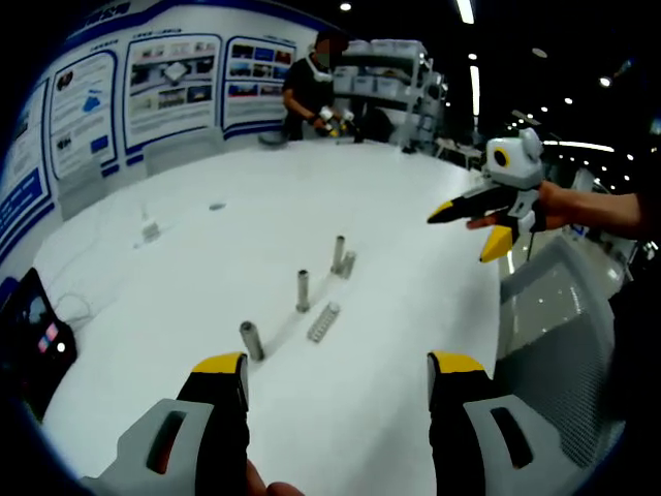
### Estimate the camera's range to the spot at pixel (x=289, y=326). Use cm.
Roughly 23.7 cm.

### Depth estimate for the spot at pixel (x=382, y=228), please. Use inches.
I'd estimate 17.1 in.

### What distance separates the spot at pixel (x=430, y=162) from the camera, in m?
Roughly 1.236 m.

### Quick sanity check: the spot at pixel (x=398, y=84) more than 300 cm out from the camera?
no

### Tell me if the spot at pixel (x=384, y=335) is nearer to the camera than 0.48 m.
yes

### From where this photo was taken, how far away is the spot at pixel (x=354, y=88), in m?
The depth is 2.106 m.

